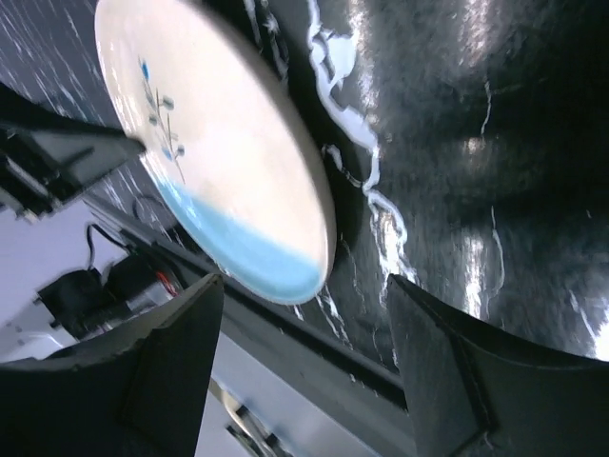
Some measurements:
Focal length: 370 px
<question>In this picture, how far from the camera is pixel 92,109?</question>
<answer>Approximately 0.368 m</answer>
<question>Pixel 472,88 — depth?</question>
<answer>Approximately 0.108 m</answer>
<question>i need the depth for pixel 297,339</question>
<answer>Approximately 0.337 m</answer>
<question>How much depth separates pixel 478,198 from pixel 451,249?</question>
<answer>Approximately 0.022 m</answer>
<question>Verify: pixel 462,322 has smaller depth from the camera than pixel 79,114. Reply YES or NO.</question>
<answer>YES</answer>
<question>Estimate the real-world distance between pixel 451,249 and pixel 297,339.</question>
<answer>Approximately 0.219 m</answer>
